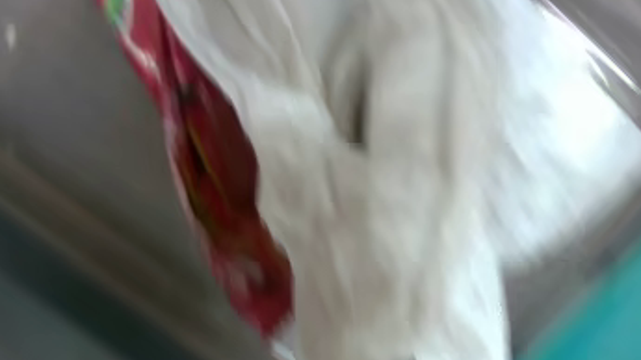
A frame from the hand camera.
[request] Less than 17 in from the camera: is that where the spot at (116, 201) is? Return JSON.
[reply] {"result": true}
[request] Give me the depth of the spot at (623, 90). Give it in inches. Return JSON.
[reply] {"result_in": 8.3}
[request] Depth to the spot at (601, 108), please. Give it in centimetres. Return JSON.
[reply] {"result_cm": 21.2}
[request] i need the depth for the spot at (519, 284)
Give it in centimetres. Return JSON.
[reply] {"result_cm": 22.2}
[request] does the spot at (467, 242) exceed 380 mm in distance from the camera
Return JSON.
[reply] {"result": false}
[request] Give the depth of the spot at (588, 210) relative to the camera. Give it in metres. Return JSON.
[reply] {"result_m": 0.217}
